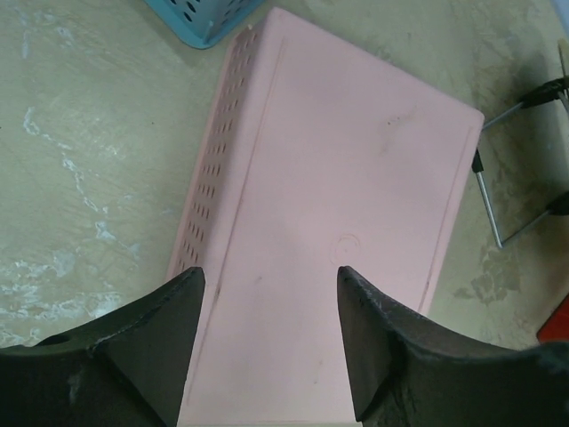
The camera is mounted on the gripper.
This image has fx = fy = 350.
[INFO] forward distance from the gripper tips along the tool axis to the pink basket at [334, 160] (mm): 101
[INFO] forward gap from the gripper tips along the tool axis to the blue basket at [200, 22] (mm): 183
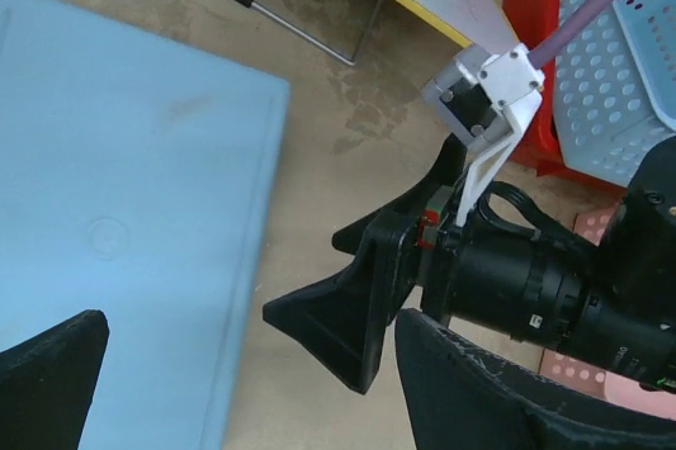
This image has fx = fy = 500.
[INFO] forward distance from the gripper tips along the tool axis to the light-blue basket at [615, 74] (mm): 271
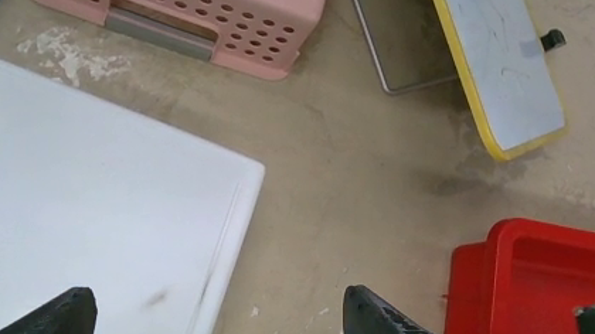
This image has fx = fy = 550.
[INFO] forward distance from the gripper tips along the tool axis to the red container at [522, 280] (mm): 183
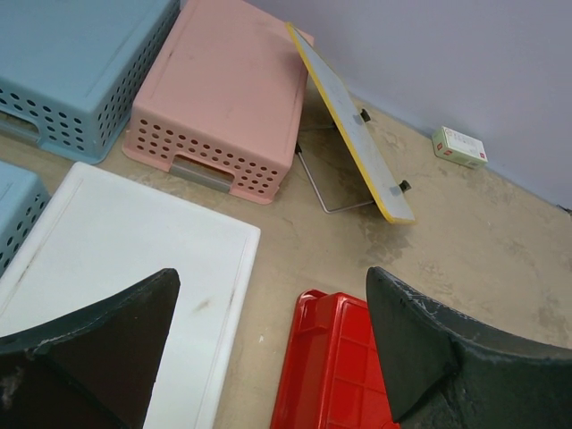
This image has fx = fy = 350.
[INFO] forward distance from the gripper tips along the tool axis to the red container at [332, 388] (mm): 24
